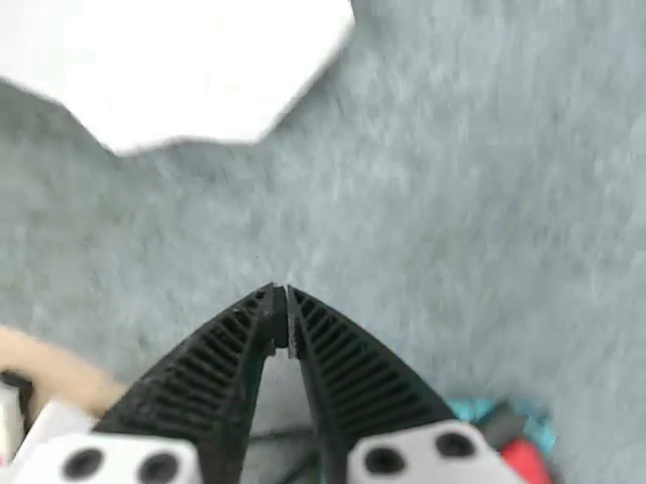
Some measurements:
Work out how far the grey table @ (485,202) is from the camera's viewpoint. A rough figure will do.
approximately 236 mm
What's the distance to the point at (589,260) from the camera position? A rough figure will do.
approximately 253 mm
Which of the point at (14,390) and the point at (610,260) is at the greater distance from the camera?
the point at (610,260)
Can you measure the grey table @ (485,202) to the point at (104,189)? A rough figure will do.
approximately 185 mm
Estimate the distance that separates the point at (375,142) and the point at (201,229). A rough figure will do.
approximately 94 mm
Given 330 mm, is the point at (244,193) nearer the camera than that? Reply YES or NO.
YES
If I drew a straight line from the point at (244,193) to the point at (14,390), how long would it be? A rough figure will do.
approximately 141 mm
What is the distance between the camera and the point at (104,189)? A rough figure will do.
approximately 209 mm
